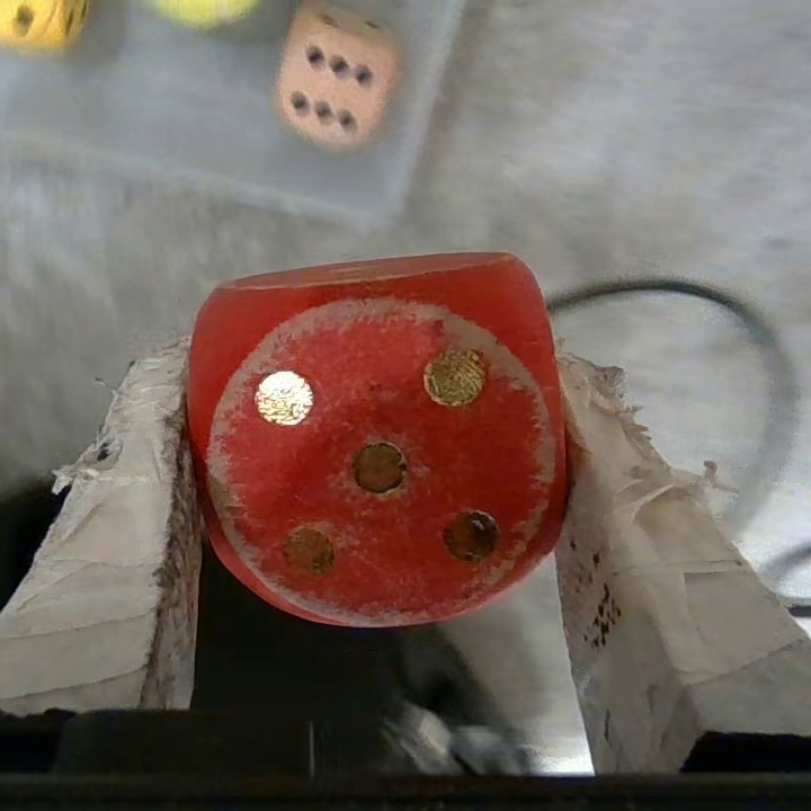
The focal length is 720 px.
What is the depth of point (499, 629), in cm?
60.1
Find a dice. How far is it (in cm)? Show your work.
Position in the image: (338, 74)
Edge pixels: (281, 61), (390, 97)
Size in pixels = √((390 − 281)² + (97 − 61)²) = 115 px
True size ≈ 5.0 cm
Depth = focal length × true size ÷ size in pixels = 720 × 5.0 ÷ 115 = 31.3 cm
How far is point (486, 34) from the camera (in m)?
0.34
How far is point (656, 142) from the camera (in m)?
0.37
